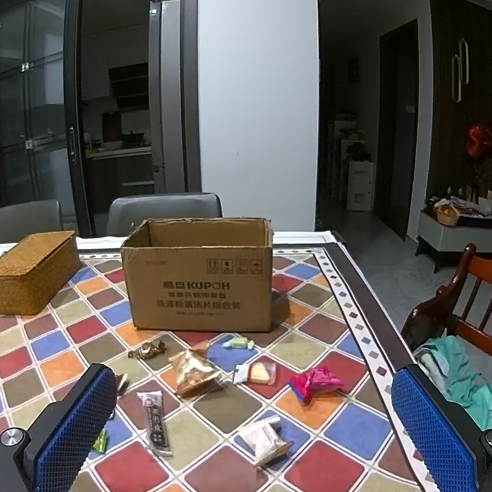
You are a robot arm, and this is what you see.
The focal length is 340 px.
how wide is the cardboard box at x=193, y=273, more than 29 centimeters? Nope.
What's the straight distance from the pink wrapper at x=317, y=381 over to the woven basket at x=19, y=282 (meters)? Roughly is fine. Around 0.56 meters, point to point.
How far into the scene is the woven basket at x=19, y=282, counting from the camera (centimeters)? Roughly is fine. Somewhere near 53 centimeters.
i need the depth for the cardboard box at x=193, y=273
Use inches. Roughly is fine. It's roughly 19 inches from the lens.
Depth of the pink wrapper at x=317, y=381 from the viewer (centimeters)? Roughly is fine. The pink wrapper at x=317, y=381 sits about 39 centimeters away.
